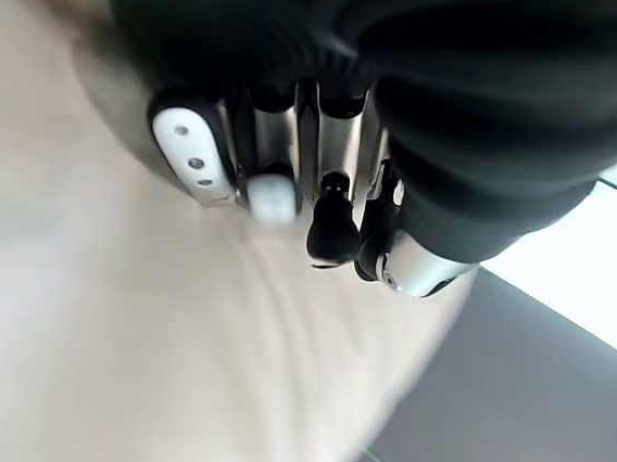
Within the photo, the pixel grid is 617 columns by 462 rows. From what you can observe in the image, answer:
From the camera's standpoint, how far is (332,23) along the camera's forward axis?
0.223 feet

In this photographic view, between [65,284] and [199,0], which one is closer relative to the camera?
[199,0]

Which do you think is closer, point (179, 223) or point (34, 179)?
point (34, 179)

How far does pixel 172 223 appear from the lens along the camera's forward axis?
5.06 inches

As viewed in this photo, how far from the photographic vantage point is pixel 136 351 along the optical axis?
123mm

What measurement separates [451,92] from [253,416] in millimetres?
163

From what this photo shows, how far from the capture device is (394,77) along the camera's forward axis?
0.063 metres

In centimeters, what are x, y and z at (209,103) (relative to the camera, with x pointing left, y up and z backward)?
(2.6, 3.3, -9.4)

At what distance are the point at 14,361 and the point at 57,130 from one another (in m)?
0.068

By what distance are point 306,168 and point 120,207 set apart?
6.7 centimetres

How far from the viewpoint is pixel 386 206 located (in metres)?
0.130

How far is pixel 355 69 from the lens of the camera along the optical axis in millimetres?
90

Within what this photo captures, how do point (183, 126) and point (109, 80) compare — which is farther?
point (109, 80)

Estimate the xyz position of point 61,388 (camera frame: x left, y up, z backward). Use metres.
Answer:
(0.078, -0.050, -0.109)

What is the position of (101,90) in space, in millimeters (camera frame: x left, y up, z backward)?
(74, 50, -131)

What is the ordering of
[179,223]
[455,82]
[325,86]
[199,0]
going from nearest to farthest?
[455,82] → [199,0] → [325,86] → [179,223]

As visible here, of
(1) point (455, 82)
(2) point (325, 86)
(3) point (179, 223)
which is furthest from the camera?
(3) point (179, 223)

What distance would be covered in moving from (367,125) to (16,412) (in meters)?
0.137

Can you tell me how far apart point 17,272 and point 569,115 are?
0.135m

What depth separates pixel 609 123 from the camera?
5.5cm

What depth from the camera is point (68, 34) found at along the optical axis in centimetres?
12.5

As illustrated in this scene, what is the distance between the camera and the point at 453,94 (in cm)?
5.4

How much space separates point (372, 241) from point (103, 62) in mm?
115
